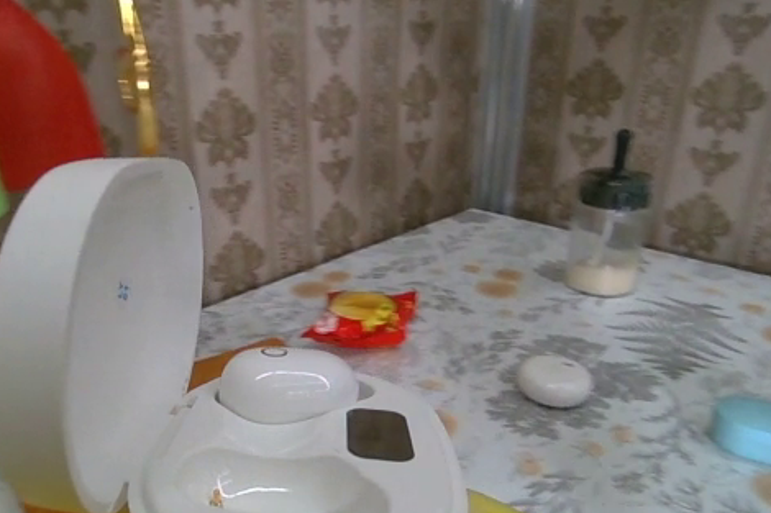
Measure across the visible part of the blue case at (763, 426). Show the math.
True size ~ 3.9 cm
Edges: (757, 462), (768, 401)
Size in the image = sqrt((768 - 757)**2 + (462 - 401)**2) = 62 px
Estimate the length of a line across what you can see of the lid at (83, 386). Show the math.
True size ~ 3.7 cm
Edges: (68, 510), (111, 160)
Size in the image = sqrt((111 - 68)**2 + (510 - 160)**2) = 353 px
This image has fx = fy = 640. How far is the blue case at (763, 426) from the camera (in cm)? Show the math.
Depth = focal length * true size / size in the image = 640 * 3.9 / 62 = 40.3 cm
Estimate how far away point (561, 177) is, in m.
0.82
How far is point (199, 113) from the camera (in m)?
0.57
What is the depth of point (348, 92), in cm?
68.1
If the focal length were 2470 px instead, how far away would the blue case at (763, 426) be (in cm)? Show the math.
Depth = focal length * true size / size in the image = 2470 * 3.9 / 62 = 155.4 cm
